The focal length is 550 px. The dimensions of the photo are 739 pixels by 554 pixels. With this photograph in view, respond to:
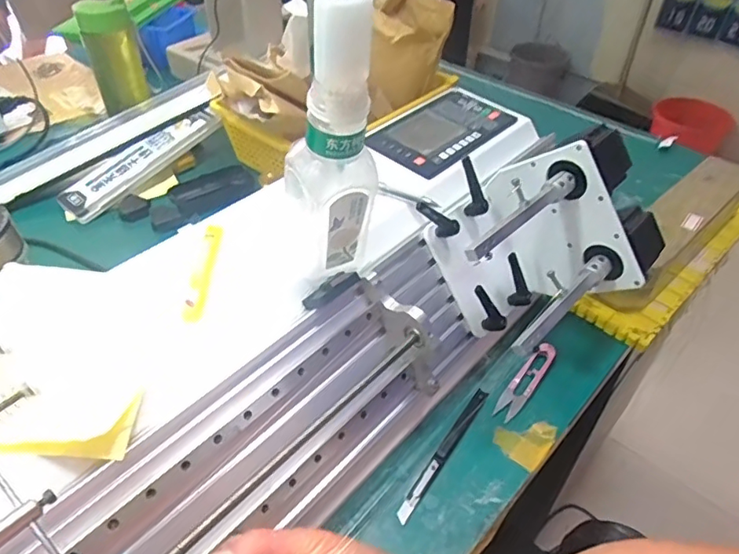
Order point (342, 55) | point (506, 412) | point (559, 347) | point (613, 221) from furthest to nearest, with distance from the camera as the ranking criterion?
1. point (559, 347)
2. point (506, 412)
3. point (613, 221)
4. point (342, 55)

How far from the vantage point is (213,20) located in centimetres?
86.8

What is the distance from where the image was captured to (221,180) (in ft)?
2.430

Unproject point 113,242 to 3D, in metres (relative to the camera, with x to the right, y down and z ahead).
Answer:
(-0.314, -0.042, 0.673)

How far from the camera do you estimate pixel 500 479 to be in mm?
463

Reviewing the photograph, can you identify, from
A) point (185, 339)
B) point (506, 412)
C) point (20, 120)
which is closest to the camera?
point (185, 339)

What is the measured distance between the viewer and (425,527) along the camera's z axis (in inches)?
16.97

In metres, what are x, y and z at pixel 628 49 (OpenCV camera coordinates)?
(0.842, -0.738, 1.780)

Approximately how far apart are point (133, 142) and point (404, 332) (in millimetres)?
557

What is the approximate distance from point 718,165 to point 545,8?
165.6cm

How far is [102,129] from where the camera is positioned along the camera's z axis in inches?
30.78

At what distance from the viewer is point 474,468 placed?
0.471 m

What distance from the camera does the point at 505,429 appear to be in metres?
0.494

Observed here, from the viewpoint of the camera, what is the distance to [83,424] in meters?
0.357

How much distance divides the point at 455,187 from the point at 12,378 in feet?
1.252

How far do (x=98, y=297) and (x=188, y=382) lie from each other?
0.096 meters

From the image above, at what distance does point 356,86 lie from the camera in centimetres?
33.6

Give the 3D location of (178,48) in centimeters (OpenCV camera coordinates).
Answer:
(-32.6, -39.1, 93.6)

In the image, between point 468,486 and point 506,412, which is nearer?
point 468,486

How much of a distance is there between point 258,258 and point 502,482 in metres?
0.275

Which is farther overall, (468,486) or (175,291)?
(468,486)

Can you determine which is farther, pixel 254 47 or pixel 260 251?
pixel 254 47

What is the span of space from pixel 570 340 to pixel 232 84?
50.1cm
